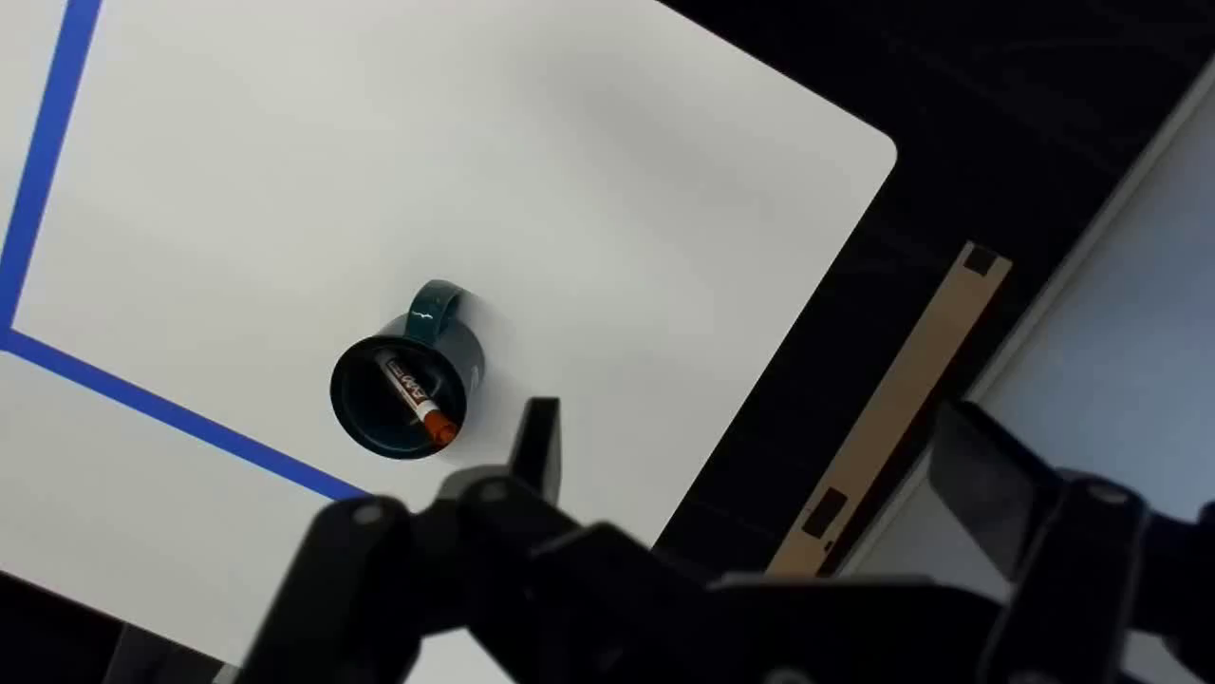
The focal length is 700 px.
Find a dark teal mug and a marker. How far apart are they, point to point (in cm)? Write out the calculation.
Dark teal mug: pixel (428, 338), depth ≈ 52.3 cm
Marker: pixel (440, 428), depth ≈ 52.3 cm
Offset in the image plane ≈ 6.8 cm
Depth offset = 52.3 − 52.3 = 0.0 cm
Total distance = √(offset in the image plane² + depth offset²) = √(6.8² + 0.0²) = 6.8 cm
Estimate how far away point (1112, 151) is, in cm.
134.3
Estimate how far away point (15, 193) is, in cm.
57.4
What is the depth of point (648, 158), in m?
0.557
